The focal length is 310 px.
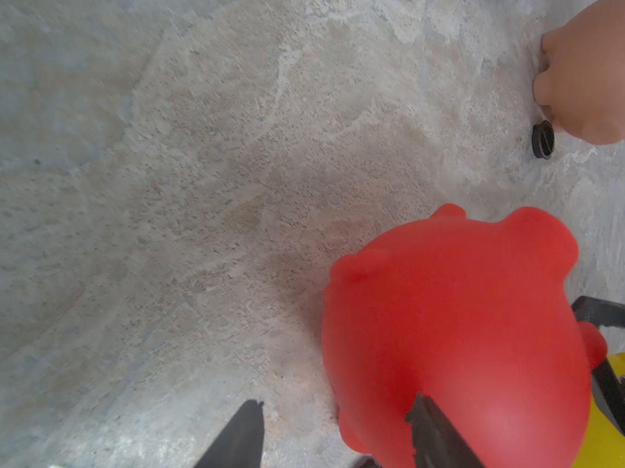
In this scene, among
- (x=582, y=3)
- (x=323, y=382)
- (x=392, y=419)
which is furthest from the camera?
(x=582, y=3)

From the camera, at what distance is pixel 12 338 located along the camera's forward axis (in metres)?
0.106

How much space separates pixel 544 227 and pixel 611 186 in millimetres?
438

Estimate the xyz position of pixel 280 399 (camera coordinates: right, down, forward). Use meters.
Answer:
(-0.015, 0.075, 0.153)

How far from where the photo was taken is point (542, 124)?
276mm

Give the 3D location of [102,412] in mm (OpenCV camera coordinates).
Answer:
(-74, 59, 118)

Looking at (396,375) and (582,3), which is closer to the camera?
(396,375)

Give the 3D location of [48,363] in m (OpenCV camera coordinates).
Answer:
(-0.086, 0.040, 0.110)

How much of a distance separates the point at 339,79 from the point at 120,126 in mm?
104

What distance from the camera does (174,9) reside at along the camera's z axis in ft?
0.410

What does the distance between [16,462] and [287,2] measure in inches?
7.61

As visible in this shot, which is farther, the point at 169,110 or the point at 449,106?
the point at 449,106

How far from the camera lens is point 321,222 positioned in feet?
0.532

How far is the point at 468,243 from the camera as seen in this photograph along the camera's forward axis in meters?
0.113

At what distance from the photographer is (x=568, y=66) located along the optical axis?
0.807 ft

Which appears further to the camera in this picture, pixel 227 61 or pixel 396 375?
pixel 227 61

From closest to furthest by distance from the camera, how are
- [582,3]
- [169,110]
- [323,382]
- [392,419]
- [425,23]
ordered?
[392,419]
[169,110]
[323,382]
[425,23]
[582,3]

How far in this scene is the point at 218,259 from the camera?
0.449 ft

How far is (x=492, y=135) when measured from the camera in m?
0.243

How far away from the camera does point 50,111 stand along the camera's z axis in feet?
0.356

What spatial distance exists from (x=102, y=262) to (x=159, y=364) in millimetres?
42

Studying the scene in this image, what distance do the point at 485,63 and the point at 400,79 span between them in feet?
0.335

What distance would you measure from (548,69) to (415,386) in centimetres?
31.0
